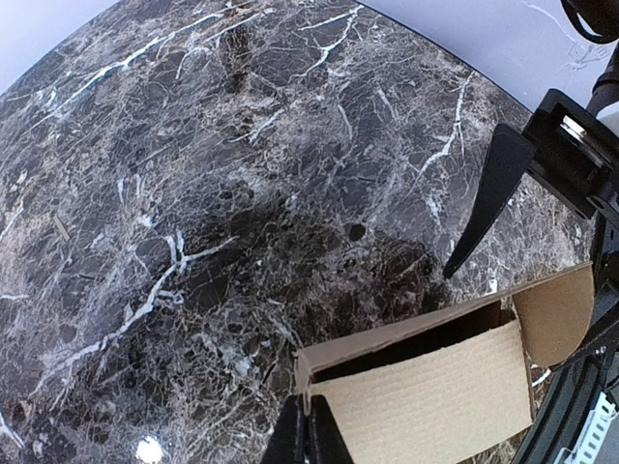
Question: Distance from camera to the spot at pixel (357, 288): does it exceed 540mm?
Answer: no

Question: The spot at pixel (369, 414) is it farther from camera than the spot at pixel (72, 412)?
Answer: no

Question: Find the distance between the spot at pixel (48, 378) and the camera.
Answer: around 197mm

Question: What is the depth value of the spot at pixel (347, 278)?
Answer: around 249mm

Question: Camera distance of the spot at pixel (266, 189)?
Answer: around 268mm

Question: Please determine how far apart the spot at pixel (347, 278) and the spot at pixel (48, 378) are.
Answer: around 259mm

